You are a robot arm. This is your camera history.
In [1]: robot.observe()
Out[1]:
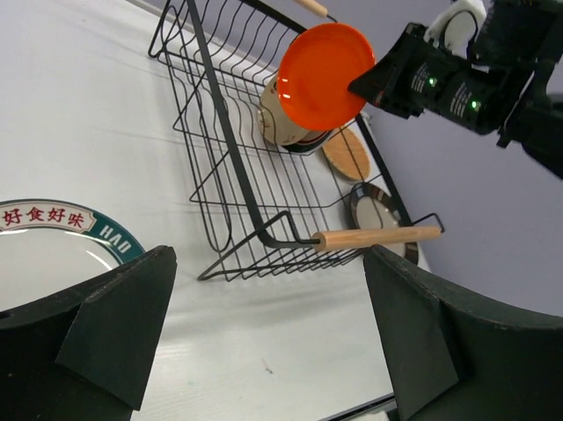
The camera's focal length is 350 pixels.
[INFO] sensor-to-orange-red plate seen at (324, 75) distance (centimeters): 49.1
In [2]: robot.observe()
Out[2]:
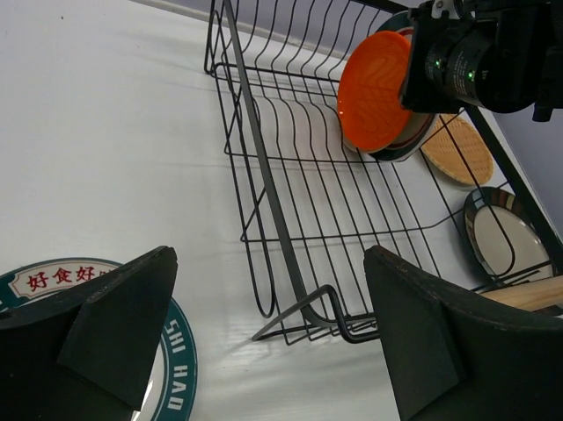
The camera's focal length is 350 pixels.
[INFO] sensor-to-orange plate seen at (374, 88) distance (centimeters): 46.1
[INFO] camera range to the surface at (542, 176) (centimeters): 73.5
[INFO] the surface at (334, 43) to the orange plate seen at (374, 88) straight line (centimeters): 24.4
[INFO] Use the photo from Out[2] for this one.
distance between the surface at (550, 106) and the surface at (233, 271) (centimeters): 30.2
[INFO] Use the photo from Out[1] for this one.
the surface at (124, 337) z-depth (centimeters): 10.3
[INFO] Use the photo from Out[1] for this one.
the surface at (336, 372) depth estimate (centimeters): 49.7
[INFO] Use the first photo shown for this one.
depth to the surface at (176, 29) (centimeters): 63.2
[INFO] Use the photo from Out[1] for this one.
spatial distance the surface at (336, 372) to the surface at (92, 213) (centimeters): 38.5
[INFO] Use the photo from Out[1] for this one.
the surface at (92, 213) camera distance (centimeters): 35.9
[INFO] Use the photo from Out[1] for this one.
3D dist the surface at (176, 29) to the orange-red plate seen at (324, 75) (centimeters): 32.6
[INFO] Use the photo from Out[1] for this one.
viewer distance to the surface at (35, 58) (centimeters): 42.5
